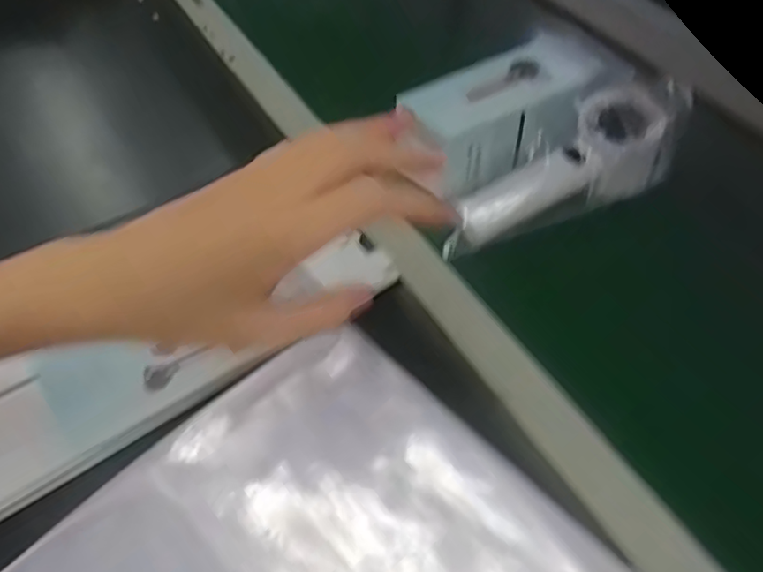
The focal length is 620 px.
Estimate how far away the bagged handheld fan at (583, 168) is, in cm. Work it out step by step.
Opposite edges: (442, 256), (689, 88)
Physical size ≈ 21.1 cm
Size in pixels = √((689 − 442)² + (256 − 88)²) = 299 px
Distance = focal length × physical size ÷ size in pixels = 620 × 21.1 ÷ 299 = 43.8 cm
